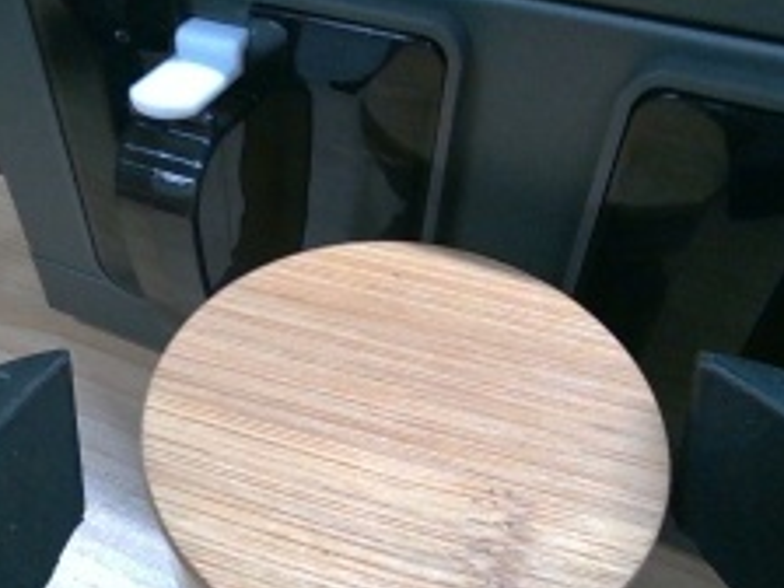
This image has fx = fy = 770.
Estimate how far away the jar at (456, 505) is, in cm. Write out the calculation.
Real size: about 5.7 cm
Edges: (155, 505), (666, 505)
Apparent size = 666 - 155 = 511 px
Depth = focal length * real size / apparent size = 770 * 5.7 / 511 = 8.6 cm
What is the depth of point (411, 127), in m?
0.118
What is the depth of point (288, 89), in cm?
12.3
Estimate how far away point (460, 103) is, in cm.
11.2
